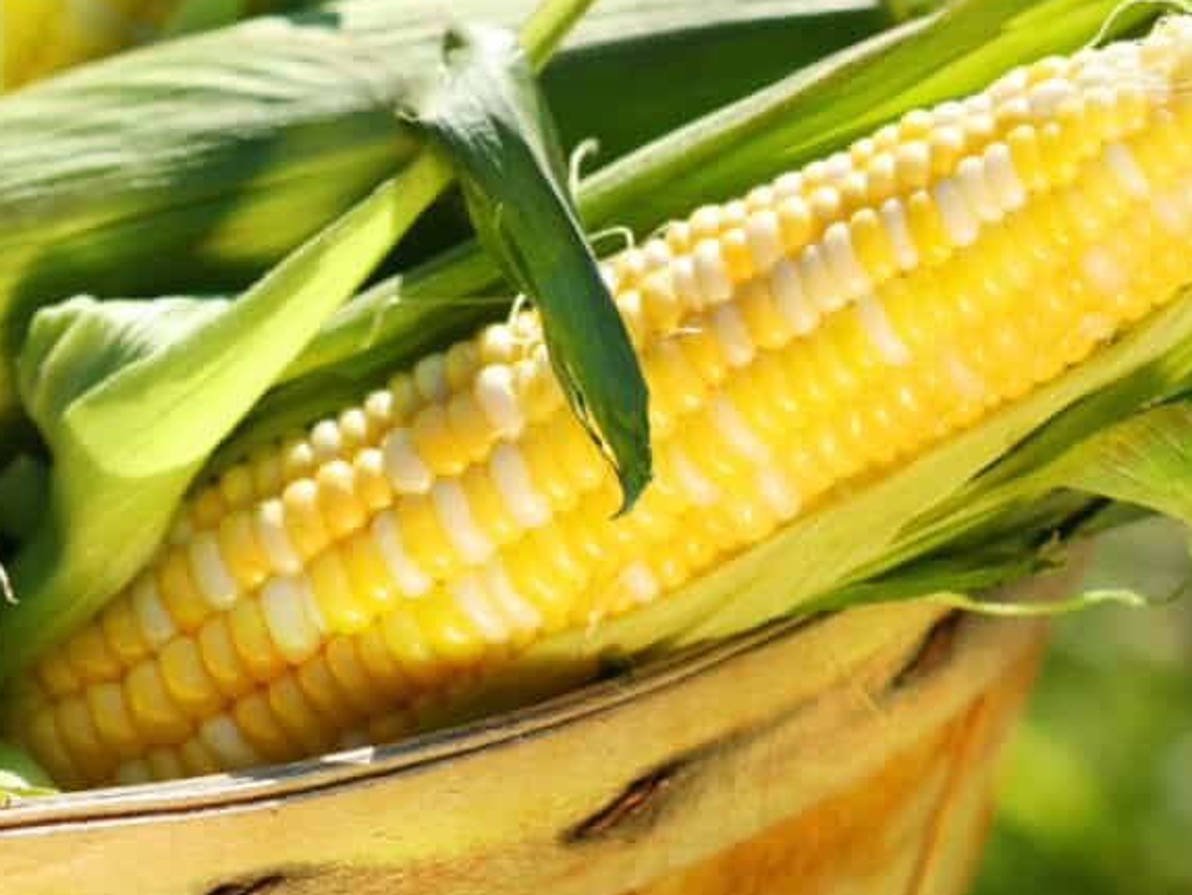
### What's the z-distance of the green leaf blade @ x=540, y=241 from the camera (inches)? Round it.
Looks like 16 in.

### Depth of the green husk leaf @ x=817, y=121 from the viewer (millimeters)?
434 mm.

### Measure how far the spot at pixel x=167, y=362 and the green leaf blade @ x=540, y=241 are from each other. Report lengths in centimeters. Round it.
I get 5 cm.

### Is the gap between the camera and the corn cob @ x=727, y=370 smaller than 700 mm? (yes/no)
yes

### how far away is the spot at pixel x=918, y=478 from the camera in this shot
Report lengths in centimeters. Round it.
It's 41 cm away.

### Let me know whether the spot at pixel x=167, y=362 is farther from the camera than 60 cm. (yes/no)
no

